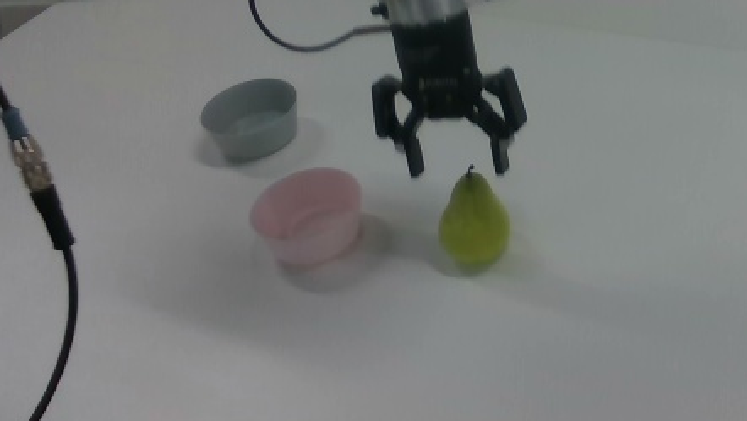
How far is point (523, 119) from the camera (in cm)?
97.7
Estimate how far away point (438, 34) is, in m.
0.934
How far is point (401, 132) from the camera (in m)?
1.003
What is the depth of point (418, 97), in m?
0.975
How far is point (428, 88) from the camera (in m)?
0.978
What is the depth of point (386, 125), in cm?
100.6
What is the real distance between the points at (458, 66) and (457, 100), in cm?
3.5
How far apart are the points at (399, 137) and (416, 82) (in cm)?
6.4
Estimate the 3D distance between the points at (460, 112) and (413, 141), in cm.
7.5
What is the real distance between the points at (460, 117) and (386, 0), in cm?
13.5
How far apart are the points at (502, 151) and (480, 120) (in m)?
0.039
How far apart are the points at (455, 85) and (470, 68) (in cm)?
2.3
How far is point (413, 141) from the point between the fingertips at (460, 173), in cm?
5.7
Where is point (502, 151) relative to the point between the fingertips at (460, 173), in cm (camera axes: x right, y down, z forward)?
4.2, -2.4, -3.2
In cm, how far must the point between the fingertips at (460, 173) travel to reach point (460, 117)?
6.5
